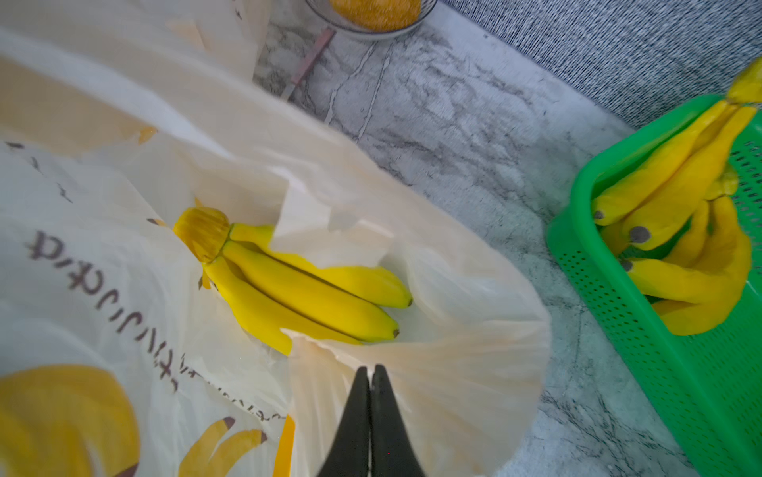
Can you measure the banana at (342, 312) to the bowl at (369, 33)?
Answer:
approx 369 mm
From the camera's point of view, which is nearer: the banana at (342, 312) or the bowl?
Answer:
That's the banana.
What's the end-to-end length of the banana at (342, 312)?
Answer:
That's around 156 mm.
